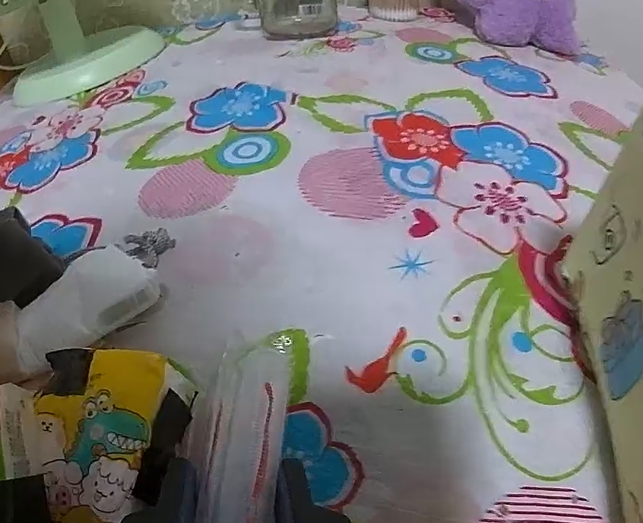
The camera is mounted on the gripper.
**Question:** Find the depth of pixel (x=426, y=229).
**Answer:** Maybe 20.7 cm.

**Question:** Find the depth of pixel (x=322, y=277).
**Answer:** Maybe 18.7 cm.

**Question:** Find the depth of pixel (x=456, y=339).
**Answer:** Maybe 16.4 cm.

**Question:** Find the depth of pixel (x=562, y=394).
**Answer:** Maybe 14.7 cm.

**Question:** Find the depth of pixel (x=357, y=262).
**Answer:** Maybe 19.3 cm.

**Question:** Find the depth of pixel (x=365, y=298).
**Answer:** Maybe 17.9 cm.

